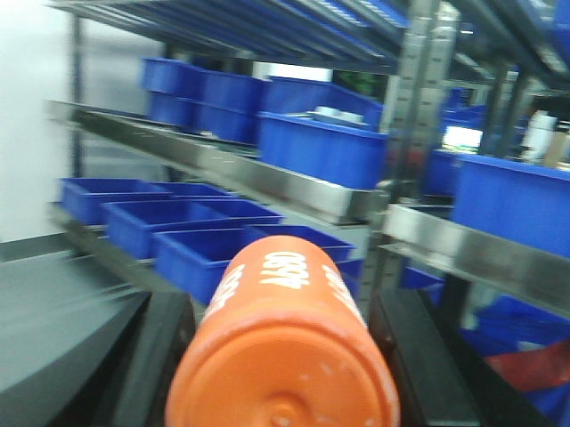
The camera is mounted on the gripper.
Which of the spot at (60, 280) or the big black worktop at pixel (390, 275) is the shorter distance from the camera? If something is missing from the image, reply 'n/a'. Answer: n/a
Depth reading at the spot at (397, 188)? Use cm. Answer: 104.4 cm
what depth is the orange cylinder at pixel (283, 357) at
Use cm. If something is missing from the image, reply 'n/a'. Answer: 8.4 cm
